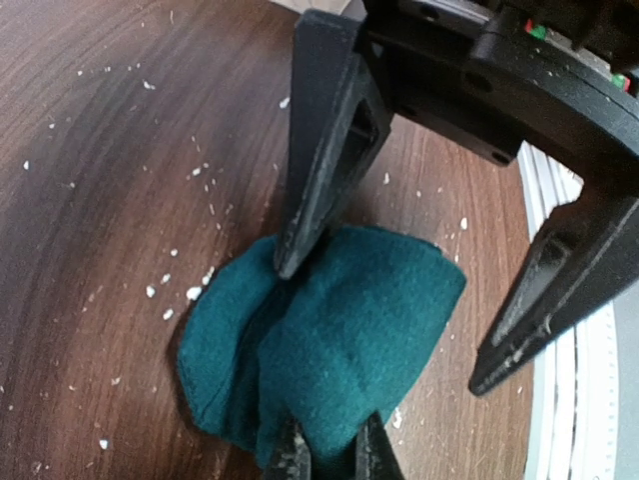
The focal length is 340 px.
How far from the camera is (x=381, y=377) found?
80 mm

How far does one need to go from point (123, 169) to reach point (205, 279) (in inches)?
2.19

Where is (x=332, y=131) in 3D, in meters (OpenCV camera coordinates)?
(0.001, -0.030, 0.082)

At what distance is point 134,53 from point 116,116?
0.147 feet

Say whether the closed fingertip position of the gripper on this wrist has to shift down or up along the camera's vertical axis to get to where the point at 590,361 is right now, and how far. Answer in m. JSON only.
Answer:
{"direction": "down", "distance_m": 0.032}

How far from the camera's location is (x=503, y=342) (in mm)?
87

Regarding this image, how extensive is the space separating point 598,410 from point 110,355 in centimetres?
30.2

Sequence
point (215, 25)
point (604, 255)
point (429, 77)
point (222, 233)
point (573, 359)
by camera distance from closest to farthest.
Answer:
1. point (604, 255)
2. point (429, 77)
3. point (222, 233)
4. point (215, 25)
5. point (573, 359)

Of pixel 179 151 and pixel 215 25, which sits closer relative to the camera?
pixel 179 151

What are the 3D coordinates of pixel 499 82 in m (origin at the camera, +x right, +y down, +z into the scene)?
(0.039, -0.038, 0.064)

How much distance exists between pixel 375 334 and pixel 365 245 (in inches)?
1.08

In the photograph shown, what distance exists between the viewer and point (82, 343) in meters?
0.087

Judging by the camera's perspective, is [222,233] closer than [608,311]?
Yes

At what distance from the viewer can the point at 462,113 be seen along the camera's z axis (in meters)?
0.105

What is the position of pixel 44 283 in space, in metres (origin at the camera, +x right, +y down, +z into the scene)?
(-0.098, 0.012, 0.087)

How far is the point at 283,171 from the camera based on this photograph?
141 millimetres

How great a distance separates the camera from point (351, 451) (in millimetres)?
69

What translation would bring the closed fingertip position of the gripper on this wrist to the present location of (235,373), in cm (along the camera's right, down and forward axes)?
(-3.0, -1.4, 0.4)

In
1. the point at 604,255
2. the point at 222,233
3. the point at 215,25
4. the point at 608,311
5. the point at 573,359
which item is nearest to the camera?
the point at 604,255

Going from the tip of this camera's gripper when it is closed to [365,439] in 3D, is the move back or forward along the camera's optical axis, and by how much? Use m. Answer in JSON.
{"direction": "back", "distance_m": 0.022}

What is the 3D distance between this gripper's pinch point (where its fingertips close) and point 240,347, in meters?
0.037

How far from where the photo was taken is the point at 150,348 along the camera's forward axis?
96 mm

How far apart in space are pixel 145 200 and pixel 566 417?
10.29 inches

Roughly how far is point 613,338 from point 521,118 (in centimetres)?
27.0

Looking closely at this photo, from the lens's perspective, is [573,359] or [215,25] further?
[573,359]

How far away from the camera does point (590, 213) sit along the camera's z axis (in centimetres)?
7.6

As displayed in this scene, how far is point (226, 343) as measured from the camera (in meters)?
0.099
